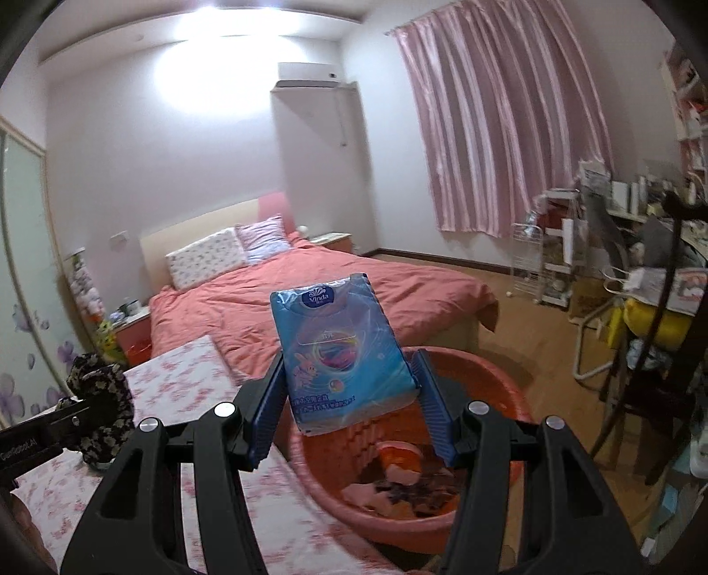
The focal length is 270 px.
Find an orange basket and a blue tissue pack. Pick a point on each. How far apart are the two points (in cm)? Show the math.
Orange basket: at (328, 461), depth ~ 30.1 cm
Blue tissue pack: at (348, 372), depth ~ 10.2 cm
Difference in the image plane ~ 19.5 cm
Depth difference = 30.1 - 10.2 = 19.9 cm
Distance = sqrt(difference in the image plane**2 + depth difference**2) = sqrt(19.5**2 + 19.9**2) = 27.9 cm
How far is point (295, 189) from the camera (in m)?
2.577
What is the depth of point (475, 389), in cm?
32.9
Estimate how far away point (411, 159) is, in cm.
250.7
